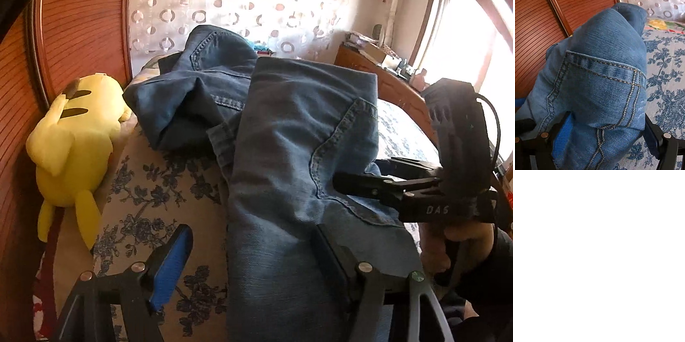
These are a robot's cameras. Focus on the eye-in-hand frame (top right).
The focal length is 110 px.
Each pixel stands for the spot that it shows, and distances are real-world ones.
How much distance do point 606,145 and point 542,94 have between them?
0.096 metres

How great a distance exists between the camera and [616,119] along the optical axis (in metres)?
0.093

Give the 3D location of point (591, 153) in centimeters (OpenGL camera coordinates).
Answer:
(-0.8, -6.6, -9.3)

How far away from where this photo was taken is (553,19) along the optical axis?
595 millimetres

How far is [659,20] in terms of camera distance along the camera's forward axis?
1.090 meters

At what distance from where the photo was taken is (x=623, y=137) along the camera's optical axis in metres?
0.094

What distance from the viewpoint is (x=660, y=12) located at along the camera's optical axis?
1538mm

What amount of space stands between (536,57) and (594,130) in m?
0.660

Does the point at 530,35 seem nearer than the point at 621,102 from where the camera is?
No

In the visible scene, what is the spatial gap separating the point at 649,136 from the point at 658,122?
113 mm

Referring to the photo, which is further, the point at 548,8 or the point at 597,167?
the point at 548,8

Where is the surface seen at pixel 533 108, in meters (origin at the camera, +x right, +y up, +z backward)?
(-0.087, -0.030, -0.125)

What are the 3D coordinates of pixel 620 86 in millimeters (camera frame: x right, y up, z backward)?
(17, -1, -93)

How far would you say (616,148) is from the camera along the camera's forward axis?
0.093 metres

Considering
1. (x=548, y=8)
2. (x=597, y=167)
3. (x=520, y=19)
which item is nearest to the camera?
(x=597, y=167)

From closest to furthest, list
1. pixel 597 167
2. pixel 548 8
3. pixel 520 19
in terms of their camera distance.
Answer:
pixel 597 167, pixel 520 19, pixel 548 8

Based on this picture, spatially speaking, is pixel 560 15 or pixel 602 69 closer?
pixel 602 69

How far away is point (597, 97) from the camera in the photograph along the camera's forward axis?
0.097 m

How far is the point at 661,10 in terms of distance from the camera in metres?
1.473

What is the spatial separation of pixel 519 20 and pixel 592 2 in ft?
2.030

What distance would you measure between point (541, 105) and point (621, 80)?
0.101 metres

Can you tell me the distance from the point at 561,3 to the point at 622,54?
78.1 centimetres

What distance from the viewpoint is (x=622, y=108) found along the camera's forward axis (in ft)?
0.306
